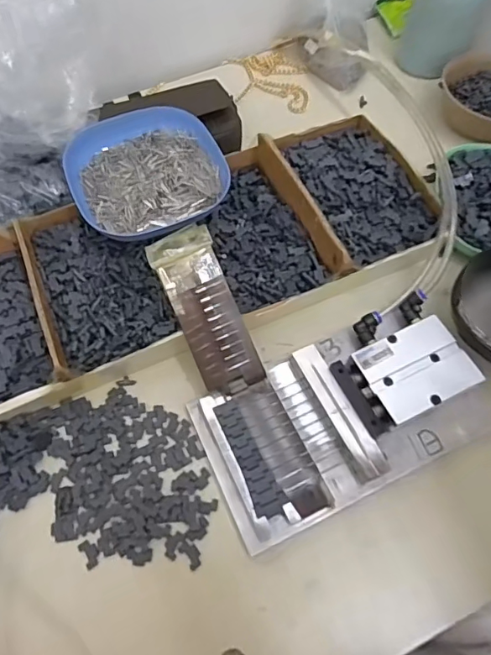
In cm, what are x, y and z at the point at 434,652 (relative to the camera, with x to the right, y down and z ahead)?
(16.5, 28.4, 52.3)

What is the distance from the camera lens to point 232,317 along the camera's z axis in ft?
1.364

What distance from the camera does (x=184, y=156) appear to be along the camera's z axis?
1.525ft

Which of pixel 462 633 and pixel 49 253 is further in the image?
pixel 462 633

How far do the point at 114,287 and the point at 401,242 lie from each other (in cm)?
26.6

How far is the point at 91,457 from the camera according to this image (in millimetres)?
410

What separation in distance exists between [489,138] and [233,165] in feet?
0.944

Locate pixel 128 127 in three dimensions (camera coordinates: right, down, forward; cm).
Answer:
(-11.8, -20.2, 47.2)

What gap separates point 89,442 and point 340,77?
1.627ft

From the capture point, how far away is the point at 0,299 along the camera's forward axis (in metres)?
0.453

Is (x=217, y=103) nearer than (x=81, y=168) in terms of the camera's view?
No

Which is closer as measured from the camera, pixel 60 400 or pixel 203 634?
pixel 203 634

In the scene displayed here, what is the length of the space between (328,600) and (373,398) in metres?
0.142

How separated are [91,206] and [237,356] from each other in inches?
7.46

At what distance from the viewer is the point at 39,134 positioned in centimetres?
47.4

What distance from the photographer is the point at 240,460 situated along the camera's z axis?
40.0 centimetres

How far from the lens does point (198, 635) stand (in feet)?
1.232

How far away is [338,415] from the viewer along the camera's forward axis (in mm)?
410

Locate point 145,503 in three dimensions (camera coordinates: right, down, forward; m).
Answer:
(-0.078, 0.129, 0.400)

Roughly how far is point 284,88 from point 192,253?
1.010 ft

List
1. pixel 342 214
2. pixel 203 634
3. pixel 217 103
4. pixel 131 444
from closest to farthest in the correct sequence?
pixel 203 634 → pixel 131 444 → pixel 342 214 → pixel 217 103

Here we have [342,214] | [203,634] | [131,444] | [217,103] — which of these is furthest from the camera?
[217,103]

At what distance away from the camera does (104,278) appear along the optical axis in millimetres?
442
